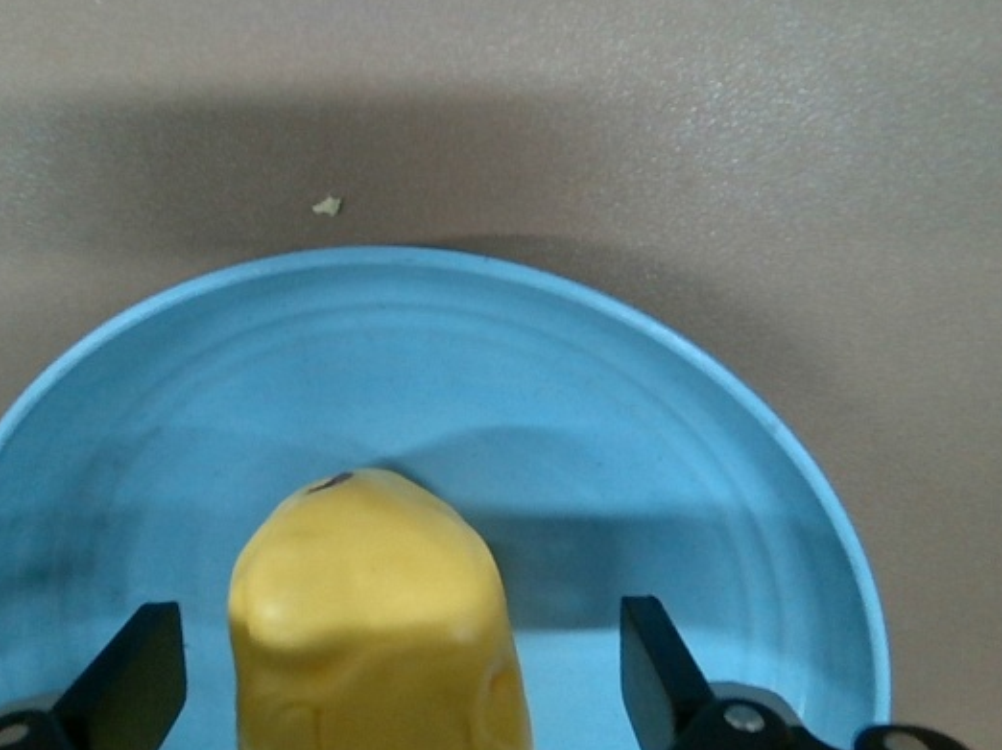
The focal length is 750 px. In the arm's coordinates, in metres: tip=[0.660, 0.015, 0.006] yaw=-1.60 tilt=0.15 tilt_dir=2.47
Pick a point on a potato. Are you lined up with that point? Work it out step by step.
Potato: at (375, 639)
Going straight down, the gripper lands at: (403, 614)
Error right in the image ≈ -0.001 m
Error up in the image ≈ 0.014 m, after correcting for the viewing angle (in raw pixels, the point is below the landing spot)
Image right, in the arm's axes = (cos(yaw), sin(yaw)) = (cos(-1.60), sin(-1.60)) = (-0.029, -1.000)
Image up, in the arm's axes = (-sin(yaw), cos(yaw)) = (1.000, -0.029)
Move = error right × image right + error up × image up = -0.001 × (-0.029, -1.000) + 0.014 × (1.000, -0.029) = (0.014, 0.001) m
Goal = tip + move = (0.660, 0.015) + (0.014, 0.001) = (0.674, 0.016) m
Distance to move = √(0.014² + 0.001²) = 0.014 m
Lined up (within 0.02 m)? 0.014 < 0.02, so yes
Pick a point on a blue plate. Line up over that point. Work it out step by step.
Blue plate: at (638, 401)
Going straight down, the gripper lands at: (403, 614)
Error right in the image ≈ 0.049 m
Error up in the image ≈ 0.049 m
Image right, in the arm's axes = (cos(yaw), sin(yaw)) = (cos(-1.60), sin(-1.60)) = (-0.029, -1.000)
Image up, in the arm's axes = (-sin(yaw), cos(yaw)) = (1.000, -0.029)
Move = error right × image right + error up × image up = 0.049 × (-0.029, -1.000) + 0.049 × (1.000, -0.029) = (0.048, -0.050) m
Goal = tip + move = (0.660, 0.015) + (0.048, -0.050) = (0.708, -0.035) m
Distance to move = √(0.048² + (-0.050)²) = 0.069 m
Lined up already (within 0.02 m)? 0.069 ≥ 0.02, so no
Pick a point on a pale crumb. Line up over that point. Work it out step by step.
Pale crumb: at (327, 206)
Going straight down, the gripper lands at: (403, 614)
Error right in the image ≈ -0.016 m
Error up in the image ≈ 0.089 m
Image right, in the arm's axes = (cos(yaw), sin(yaw)) = (cos(-1.60), sin(-1.60)) = (-0.029, -1.000)
Image up, in the arm's axes = (-sin(yaw), cos(yaw)) = (1.000, -0.029)
Move = error right × image right + error up × image up = -0.016 × (-0.029, -1.000) + 0.089 × (1.000, -0.029) = (0.089, 0.013) m
Goal = tip + move = (0.660, 0.015) + (0.089, 0.013) = (0.749, 0.028) m
Distance to move = √(0.089² + 0.013²) = 0.090 m
Lined up already (within 0.02 m)? 0.090 ≥ 0.02, so no
